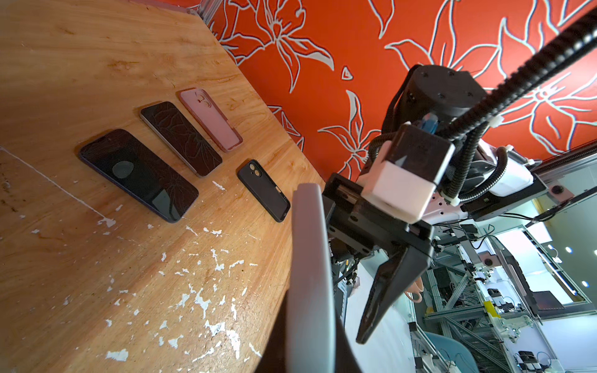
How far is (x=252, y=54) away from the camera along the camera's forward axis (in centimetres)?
73.1

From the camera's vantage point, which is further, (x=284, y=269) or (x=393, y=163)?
(x=284, y=269)

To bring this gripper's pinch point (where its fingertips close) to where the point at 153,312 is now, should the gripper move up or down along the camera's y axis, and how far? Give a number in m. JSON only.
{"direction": "down", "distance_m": 0.103}

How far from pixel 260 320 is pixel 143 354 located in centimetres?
16.6

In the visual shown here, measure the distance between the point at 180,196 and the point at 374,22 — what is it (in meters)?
0.657

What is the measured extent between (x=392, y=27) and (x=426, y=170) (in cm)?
65.4

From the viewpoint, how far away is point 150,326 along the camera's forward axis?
0.824ft

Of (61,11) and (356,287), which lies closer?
(61,11)

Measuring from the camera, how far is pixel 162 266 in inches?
11.30

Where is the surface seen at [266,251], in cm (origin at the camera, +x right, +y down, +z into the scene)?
(-7.7, 13.9, 43.3)

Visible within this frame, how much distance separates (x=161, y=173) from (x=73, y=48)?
22.5 cm

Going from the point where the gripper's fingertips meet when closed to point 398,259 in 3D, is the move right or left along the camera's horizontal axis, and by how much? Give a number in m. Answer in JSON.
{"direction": "right", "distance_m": 0.080}

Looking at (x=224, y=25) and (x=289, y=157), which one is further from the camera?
(x=224, y=25)

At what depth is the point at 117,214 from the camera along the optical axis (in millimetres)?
275

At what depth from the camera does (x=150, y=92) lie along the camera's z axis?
0.395 metres

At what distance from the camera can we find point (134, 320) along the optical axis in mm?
243

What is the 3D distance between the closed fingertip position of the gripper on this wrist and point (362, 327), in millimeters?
106

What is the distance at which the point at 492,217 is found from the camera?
1.223 feet

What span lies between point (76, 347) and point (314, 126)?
28.51 inches

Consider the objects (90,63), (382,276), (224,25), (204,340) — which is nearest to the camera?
(382,276)

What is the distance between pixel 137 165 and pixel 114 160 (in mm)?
26

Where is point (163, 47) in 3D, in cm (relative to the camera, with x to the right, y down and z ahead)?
(-31.7, -27.7, 47.0)

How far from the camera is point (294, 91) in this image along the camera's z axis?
75.0cm

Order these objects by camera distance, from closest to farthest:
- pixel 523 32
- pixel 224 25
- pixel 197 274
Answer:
pixel 197 274, pixel 523 32, pixel 224 25

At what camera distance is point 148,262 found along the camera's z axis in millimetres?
278

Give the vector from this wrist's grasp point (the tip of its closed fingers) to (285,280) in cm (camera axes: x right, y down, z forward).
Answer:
(-3.6, 14.7, 34.4)

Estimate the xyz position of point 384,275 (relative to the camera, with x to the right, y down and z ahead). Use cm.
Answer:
(7.4, 8.1, 19.0)
